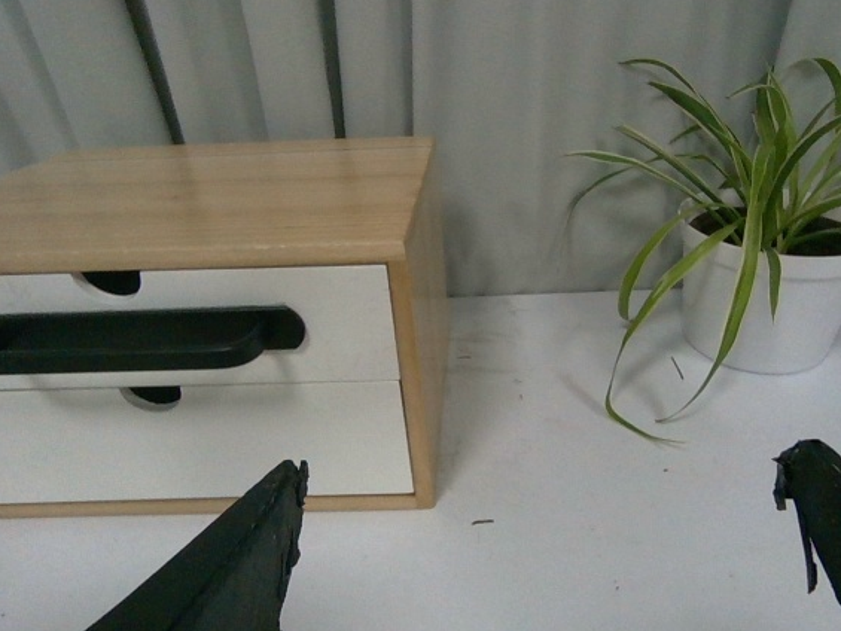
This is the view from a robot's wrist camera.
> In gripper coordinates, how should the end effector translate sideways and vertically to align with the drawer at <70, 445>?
27.7 cm to the left, then 19.4 cm down.
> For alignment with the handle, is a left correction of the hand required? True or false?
True.
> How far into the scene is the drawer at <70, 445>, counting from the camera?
39.2 cm.
